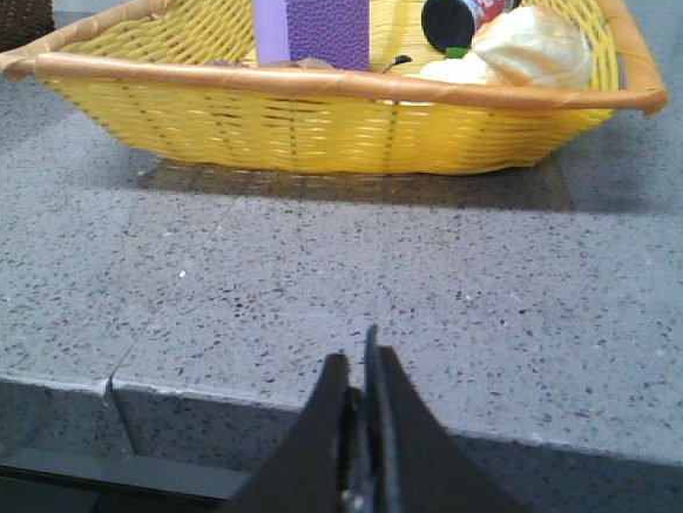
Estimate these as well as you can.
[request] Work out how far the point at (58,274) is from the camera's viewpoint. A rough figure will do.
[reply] I'd say 10in.
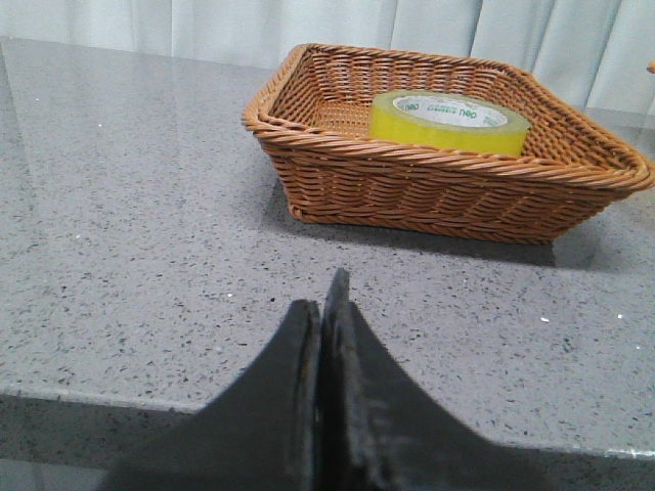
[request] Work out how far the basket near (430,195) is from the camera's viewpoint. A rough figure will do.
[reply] I'd say 11in.
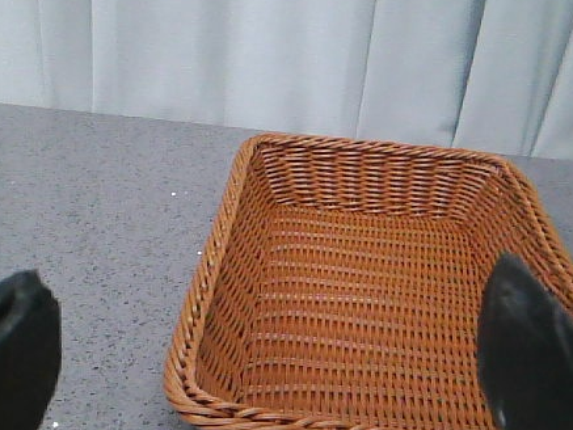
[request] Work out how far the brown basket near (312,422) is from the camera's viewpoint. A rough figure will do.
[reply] I'd say 12in.
